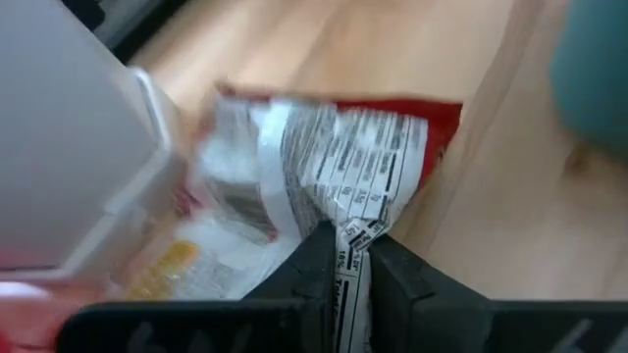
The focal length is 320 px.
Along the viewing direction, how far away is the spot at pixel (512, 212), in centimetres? 12
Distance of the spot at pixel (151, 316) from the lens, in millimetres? 35
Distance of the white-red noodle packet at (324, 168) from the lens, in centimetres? 11
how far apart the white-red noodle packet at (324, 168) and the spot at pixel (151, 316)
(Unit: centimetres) 8
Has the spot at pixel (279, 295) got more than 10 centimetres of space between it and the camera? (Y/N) N
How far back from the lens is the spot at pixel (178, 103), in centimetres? 20
